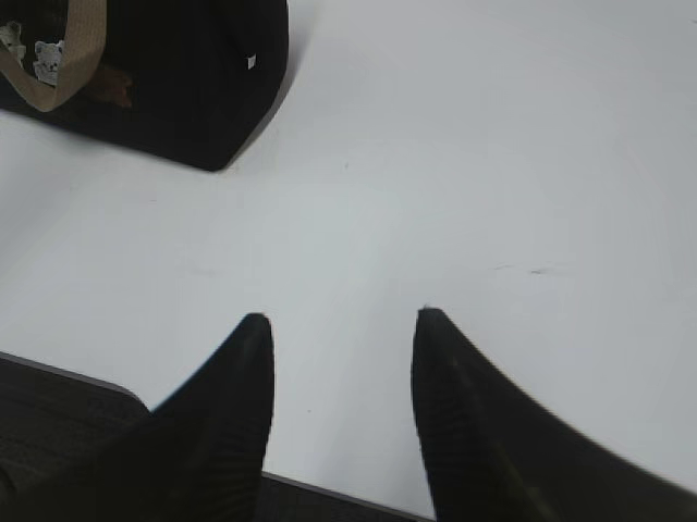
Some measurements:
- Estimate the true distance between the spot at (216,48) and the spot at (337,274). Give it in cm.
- 17.0 cm
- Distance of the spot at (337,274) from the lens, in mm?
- 381 mm
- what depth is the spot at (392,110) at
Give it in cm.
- 47.7 cm
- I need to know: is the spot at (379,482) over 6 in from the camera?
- Yes
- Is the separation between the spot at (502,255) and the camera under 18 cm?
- No
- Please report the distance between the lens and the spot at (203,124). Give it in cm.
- 38.3 cm
